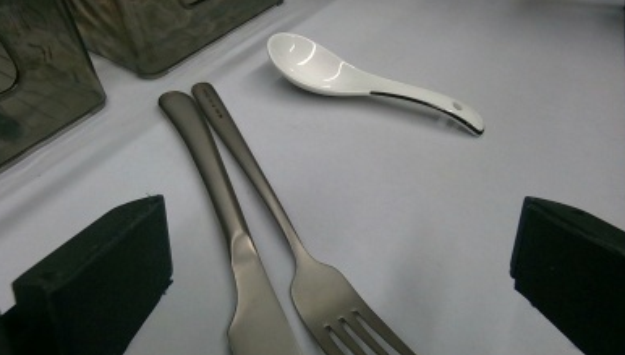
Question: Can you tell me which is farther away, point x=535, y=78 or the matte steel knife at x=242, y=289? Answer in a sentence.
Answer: Point x=535, y=78, it's more distant.

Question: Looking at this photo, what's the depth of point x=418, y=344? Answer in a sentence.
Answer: It's about 12.4 centimetres away.

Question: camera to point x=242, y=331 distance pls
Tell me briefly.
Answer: Around 12.0 centimetres.

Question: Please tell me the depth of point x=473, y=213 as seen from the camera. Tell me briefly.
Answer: About 16.6 centimetres from the camera.

